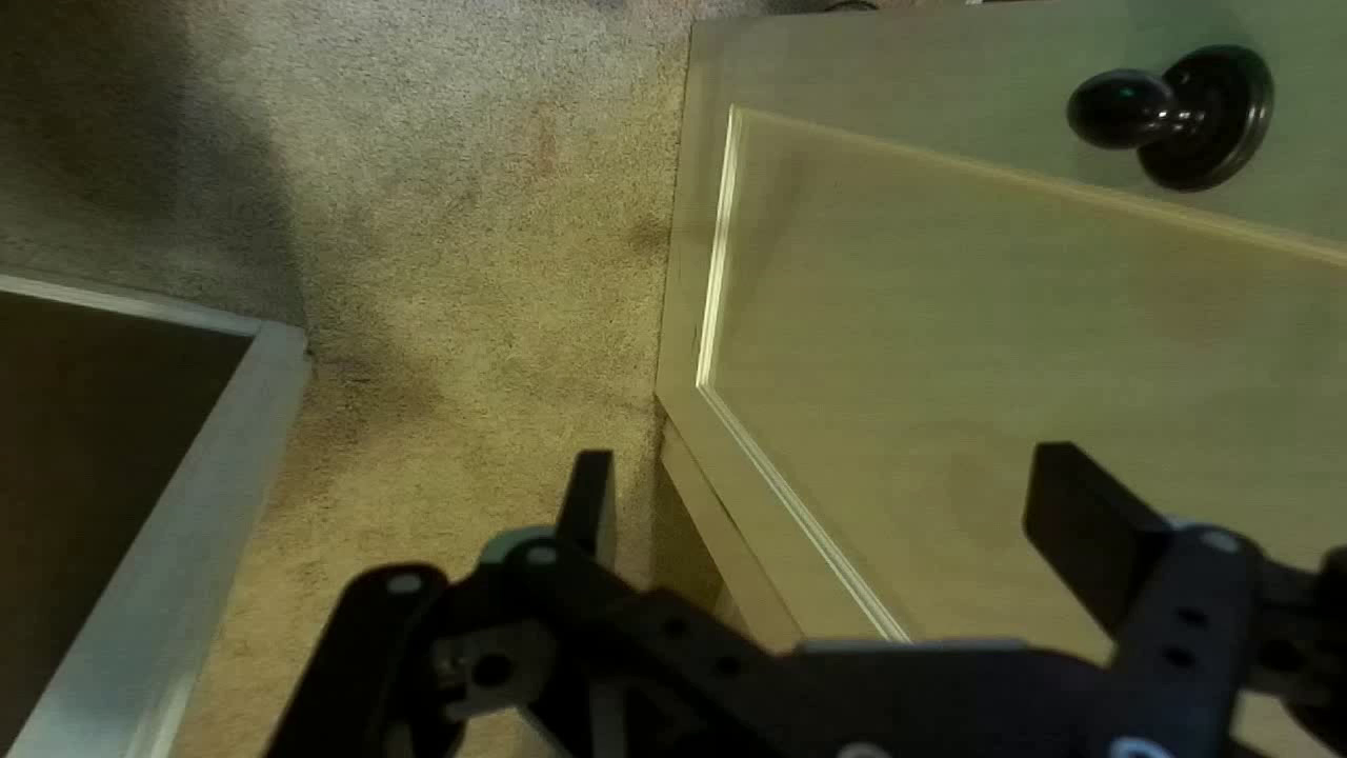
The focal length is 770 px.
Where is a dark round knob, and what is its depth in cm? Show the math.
Location: (1124, 112)
Edges: (1117, 69), (1142, 144)
Size in pixels = sqrt((1142 - 1117)^2 + (144 - 69)^2) = 79 px
True size ≈ 3.8 cm
Depth = focal length * true size / size in pixels = 770 * 3.8 / 79 = 37.0 cm
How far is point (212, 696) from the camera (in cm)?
140.9
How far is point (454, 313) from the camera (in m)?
1.264
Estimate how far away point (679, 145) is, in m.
1.256
